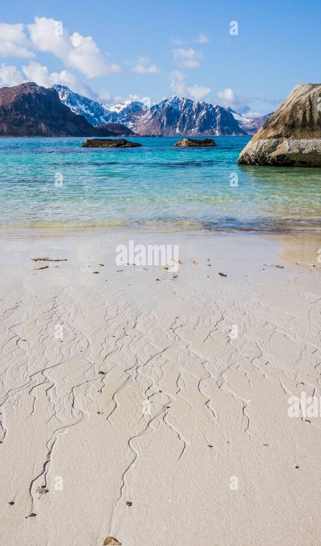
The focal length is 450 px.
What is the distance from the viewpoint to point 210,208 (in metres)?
14.9

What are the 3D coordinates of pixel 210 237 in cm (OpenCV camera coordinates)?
(116, -84, 1053)

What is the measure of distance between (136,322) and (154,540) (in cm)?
310

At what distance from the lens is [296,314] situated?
19.0ft

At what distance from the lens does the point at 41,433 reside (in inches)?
133

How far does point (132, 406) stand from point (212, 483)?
41.2 inches

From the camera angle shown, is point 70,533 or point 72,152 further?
point 72,152

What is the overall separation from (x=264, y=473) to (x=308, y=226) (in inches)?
390

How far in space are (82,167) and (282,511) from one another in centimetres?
3495

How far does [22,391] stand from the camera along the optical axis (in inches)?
156

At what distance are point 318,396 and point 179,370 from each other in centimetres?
128

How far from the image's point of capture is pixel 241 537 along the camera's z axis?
2533 millimetres

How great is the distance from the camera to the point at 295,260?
8.46 m

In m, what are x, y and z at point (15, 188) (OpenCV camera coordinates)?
(-6.62, -3.84, 20.34)

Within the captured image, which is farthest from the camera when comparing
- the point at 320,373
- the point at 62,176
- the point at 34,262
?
the point at 62,176

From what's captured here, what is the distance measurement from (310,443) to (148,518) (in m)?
1.40

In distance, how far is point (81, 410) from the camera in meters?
3.67

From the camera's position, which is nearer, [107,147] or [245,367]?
[245,367]

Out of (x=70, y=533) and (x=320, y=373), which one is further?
(x=320, y=373)

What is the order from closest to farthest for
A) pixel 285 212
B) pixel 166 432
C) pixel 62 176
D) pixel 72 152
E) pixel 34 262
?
1. pixel 166 432
2. pixel 34 262
3. pixel 285 212
4. pixel 62 176
5. pixel 72 152

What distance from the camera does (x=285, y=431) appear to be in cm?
349

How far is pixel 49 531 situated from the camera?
2518 mm

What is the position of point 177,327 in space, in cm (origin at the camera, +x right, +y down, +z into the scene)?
(20, 65, 535)
